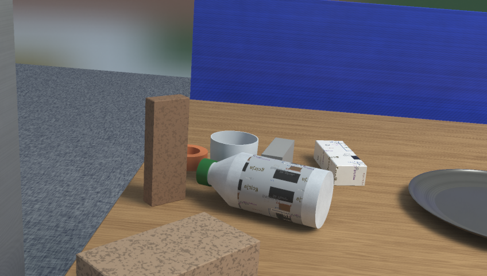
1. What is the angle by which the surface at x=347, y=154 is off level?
~0 degrees
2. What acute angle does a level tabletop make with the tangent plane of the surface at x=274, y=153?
~2 degrees
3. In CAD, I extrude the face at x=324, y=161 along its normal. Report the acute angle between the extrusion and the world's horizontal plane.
~0 degrees
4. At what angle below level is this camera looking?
~17 degrees
